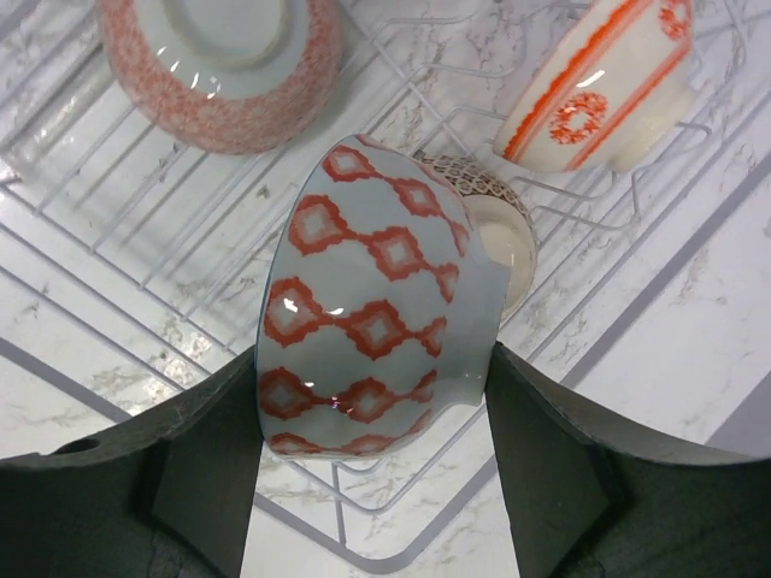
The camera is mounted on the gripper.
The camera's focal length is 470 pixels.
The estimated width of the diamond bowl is 6.6 cm.
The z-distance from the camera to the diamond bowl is 11.7 cm.
